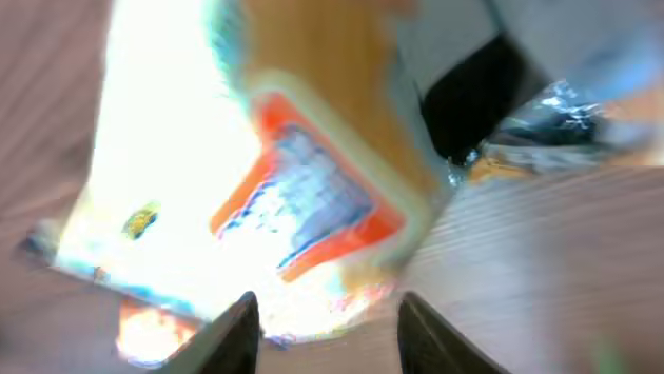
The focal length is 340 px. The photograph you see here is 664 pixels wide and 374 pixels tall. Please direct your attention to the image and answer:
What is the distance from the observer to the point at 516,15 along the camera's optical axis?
8.8 centimetres

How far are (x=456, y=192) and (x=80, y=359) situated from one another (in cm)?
44.2

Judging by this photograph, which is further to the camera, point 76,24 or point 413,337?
point 76,24

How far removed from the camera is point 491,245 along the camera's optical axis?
15.3 centimetres

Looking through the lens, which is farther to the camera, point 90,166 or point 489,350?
point 489,350

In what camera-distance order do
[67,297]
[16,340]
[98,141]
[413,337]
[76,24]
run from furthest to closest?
[16,340], [67,297], [98,141], [76,24], [413,337]

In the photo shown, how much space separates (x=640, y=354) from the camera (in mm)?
198

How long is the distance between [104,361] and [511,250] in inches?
16.46

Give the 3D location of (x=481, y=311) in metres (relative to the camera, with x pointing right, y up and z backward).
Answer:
(0.083, -0.069, -0.190)

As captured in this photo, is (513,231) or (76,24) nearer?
(76,24)

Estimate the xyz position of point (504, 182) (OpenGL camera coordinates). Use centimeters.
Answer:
(6.4, 0.2, -12.7)

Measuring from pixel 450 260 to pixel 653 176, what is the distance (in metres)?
0.081

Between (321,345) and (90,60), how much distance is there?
223 mm

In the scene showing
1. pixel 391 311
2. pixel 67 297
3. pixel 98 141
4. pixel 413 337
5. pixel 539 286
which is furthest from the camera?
pixel 67 297

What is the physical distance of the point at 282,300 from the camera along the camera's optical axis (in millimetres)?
134

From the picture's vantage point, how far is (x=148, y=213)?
125mm

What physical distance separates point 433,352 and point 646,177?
0.355ft

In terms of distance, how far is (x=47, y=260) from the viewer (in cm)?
22.0

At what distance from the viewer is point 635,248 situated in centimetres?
14.2

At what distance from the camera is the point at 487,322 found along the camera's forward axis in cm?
19.8

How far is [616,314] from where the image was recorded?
6.88 inches

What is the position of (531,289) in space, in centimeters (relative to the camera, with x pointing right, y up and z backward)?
(9.9, -5.1, -17.0)

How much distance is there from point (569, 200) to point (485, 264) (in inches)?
1.92
